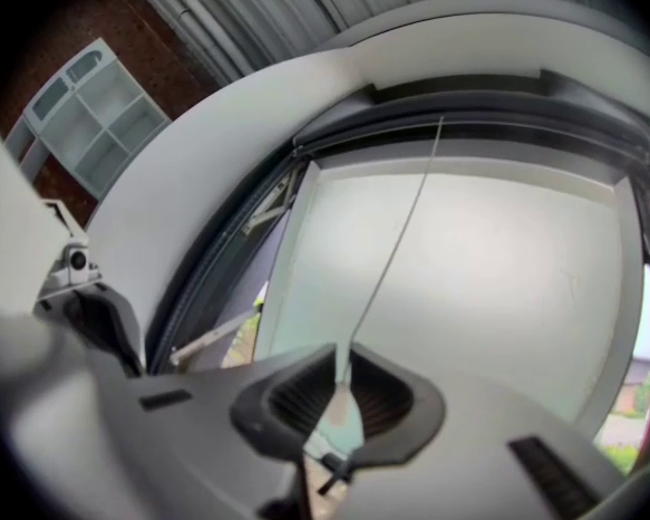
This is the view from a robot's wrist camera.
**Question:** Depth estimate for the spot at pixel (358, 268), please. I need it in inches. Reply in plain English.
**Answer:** The depth of the spot at pixel (358, 268) is 14.1 inches.

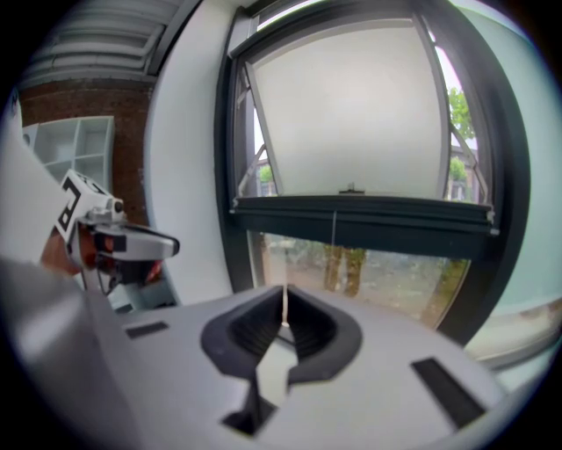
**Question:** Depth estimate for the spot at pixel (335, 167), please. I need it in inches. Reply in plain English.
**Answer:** The depth of the spot at pixel (335, 167) is 21.6 inches.

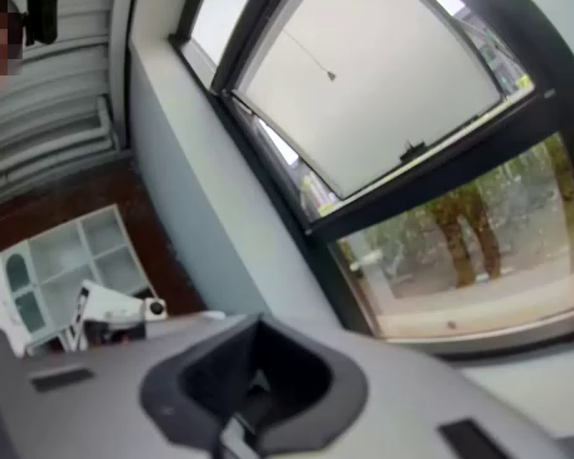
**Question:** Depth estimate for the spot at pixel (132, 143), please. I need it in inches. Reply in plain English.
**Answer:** The depth of the spot at pixel (132, 143) is 54.4 inches.

